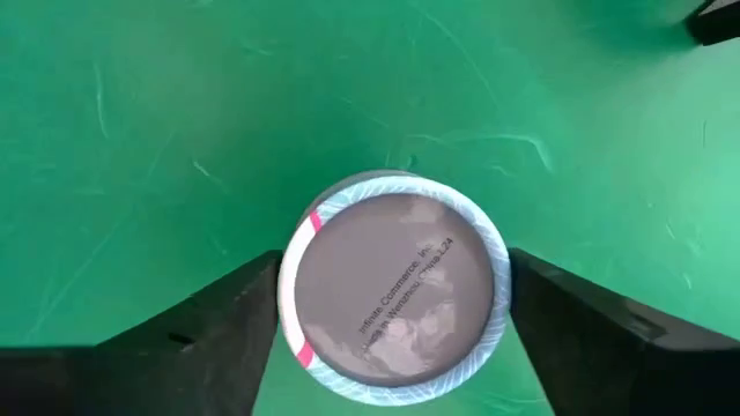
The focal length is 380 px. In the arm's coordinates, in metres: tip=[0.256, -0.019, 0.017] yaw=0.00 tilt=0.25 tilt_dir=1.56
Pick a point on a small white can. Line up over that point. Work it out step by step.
Small white can: at (393, 292)
Going straight down, the gripper lands at: (404, 273)
Offset right in the picture ~ -0.004 m
Offset up in the picture ~ -0.002 m
Picture right, in the arm's axes = (cos(yaw), sin(yaw)) = (cos(0.00), sin(0.00)) = (1.000, 0.000)
Picture up, in the arm's axes = (-sin(yaw), cos(yaw)) = (0.000, 1.000)
Move = offset right * picture right + offset up * picture up = -0.004 * (1.000, 0.000) + (-0.002) * (0.000, 1.000) = (-0.004, -0.002) m
New position = tip + move = (0.256, -0.019) + (-0.004, -0.002) = (0.252, -0.021) m
Length of the move = sqrt((-0.004)**2 + (-0.002)**2) = 0.004 m
Lined up before the move (within 0.02 m)? 0.004 < 0.02, so yes
